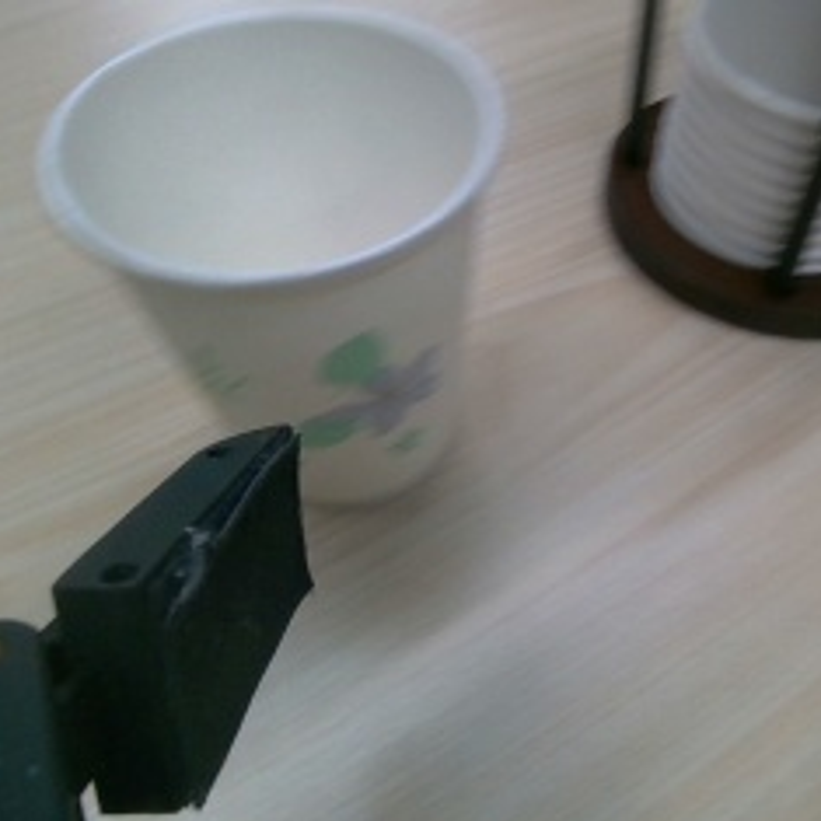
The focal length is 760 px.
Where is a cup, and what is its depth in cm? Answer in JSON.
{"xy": [270, 158], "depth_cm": 15.8}
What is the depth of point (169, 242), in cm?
14.7
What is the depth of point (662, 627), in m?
0.160
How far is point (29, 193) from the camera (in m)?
0.231
